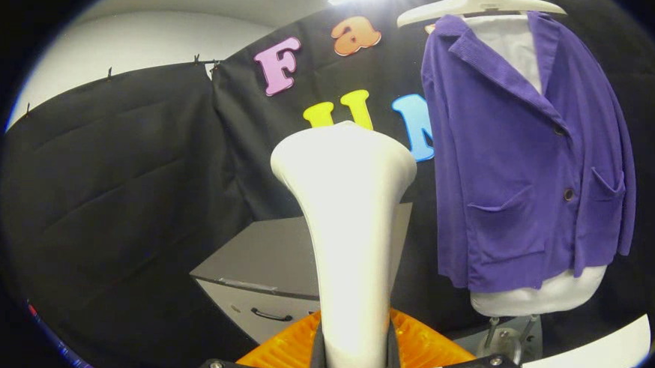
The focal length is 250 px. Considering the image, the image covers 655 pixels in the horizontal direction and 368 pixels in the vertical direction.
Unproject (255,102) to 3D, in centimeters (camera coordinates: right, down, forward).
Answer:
(-36.2, -47.0, 113.0)

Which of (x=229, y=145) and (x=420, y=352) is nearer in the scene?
(x=420, y=352)

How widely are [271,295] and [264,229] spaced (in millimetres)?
316

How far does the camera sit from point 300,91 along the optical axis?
3.546 feet

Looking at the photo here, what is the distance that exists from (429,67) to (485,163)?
0.22 metres

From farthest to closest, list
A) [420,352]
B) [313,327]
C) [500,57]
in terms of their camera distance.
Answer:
[500,57] > [313,327] > [420,352]

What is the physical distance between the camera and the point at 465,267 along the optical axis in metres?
0.42

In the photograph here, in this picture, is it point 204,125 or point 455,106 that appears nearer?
point 455,106

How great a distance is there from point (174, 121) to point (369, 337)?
1.28 meters

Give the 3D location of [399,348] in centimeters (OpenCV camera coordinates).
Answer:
(3.0, 8.2, 8.1)

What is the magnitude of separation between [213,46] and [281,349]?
2083mm

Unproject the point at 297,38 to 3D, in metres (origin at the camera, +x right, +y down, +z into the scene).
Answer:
(-0.168, -0.817, 0.991)

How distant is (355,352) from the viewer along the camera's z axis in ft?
0.29

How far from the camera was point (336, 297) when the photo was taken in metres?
0.10

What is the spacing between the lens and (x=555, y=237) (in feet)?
0.91

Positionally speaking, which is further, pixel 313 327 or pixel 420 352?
pixel 313 327

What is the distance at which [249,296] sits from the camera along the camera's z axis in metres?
0.43

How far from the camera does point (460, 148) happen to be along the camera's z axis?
1.198 feet

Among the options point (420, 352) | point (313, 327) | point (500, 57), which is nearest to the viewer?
point (420, 352)

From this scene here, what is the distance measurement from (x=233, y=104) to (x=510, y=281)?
54.26 inches

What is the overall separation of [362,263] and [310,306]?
30.6cm

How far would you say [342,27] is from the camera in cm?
90.9

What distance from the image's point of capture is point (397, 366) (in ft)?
0.22
